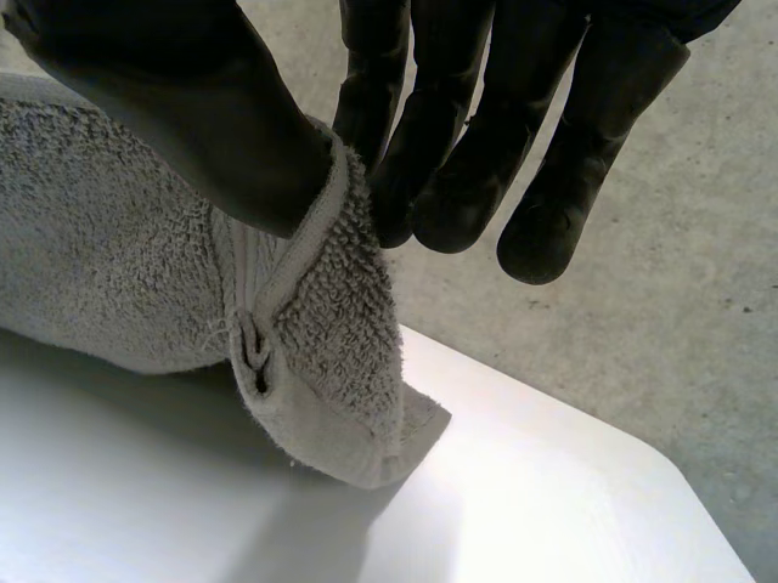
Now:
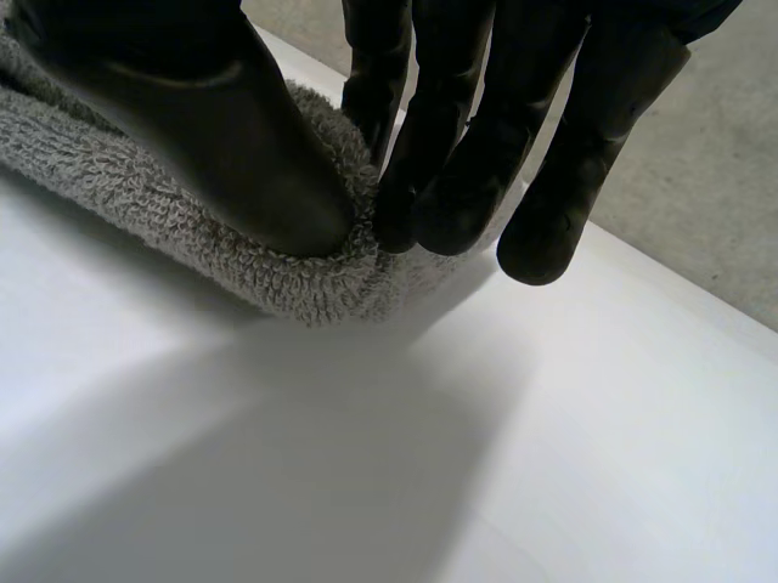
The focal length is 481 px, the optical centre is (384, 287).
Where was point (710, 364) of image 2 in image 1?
[481, 445]
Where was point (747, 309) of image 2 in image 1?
[524, 378]
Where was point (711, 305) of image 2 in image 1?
[493, 383]
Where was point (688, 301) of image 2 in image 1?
[472, 385]
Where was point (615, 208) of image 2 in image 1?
[411, 307]
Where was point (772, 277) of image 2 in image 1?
[535, 350]
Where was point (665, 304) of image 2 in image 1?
[450, 392]
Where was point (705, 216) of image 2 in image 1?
[479, 307]
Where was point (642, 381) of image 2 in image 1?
[415, 480]
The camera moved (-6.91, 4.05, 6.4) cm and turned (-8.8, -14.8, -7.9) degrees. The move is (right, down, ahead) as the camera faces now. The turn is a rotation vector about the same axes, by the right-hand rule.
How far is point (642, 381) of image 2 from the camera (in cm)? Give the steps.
In image 1: (415, 480)
Lens distortion: small
Without the rotation = (415, 480) rotated by (8.8, 14.8, 7.9) degrees = (517, 416)
Shift in x = 517 − 642 = -125 px
Pixels from centre = 517 − 384 = 133 px
Depth = (focal length × move right − pixels from centre × move ahead) ÷ shift = (481 × (-6.91) − 133 × 6.4) ÷ (-125) = (-3323.71 − 851.2) ÷ (-125) = -4174.91 ÷ (-125) = 33.4 cm
